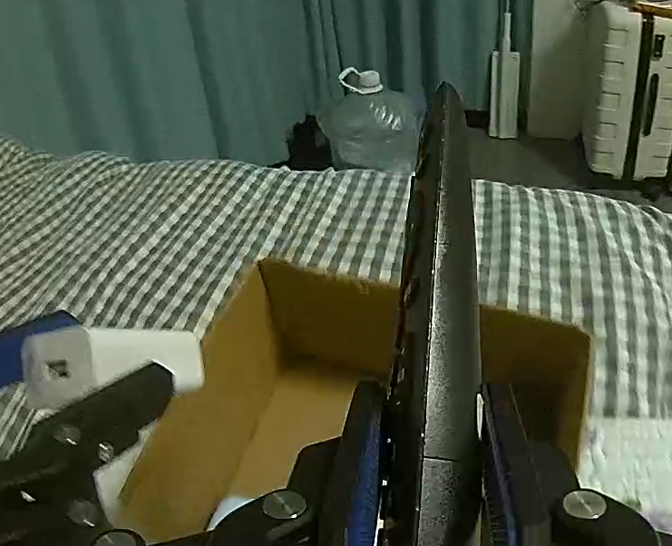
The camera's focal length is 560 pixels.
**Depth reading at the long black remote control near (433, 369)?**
About 4.3 inches

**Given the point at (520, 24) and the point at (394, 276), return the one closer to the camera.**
The point at (394, 276)

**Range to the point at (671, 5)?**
About 52.2 inches

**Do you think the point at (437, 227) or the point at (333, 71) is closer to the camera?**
The point at (437, 227)

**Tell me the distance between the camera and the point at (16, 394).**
About 16.6 inches

